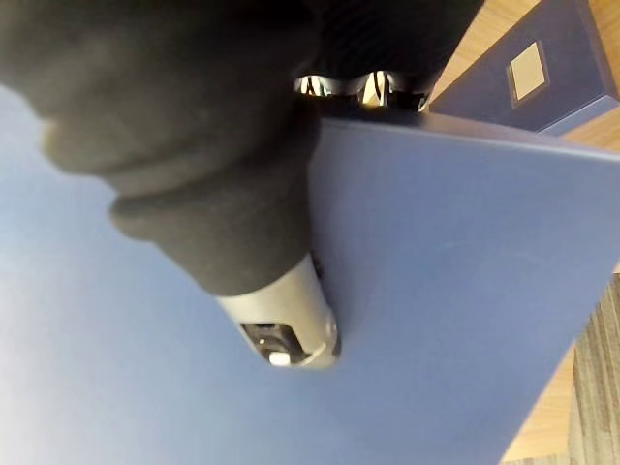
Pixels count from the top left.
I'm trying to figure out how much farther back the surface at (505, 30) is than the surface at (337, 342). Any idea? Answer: Roughly 38.8cm.
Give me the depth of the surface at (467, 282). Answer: Roughly 11.0cm.
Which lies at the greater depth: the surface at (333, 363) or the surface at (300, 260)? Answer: The surface at (333, 363).
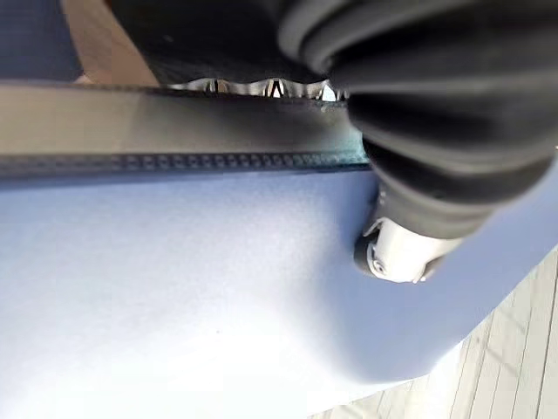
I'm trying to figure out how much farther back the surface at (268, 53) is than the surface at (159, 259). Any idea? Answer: Roughly 2.2cm.
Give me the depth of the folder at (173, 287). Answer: Roughly 8.4cm.
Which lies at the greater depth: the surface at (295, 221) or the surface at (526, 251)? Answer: The surface at (526, 251).
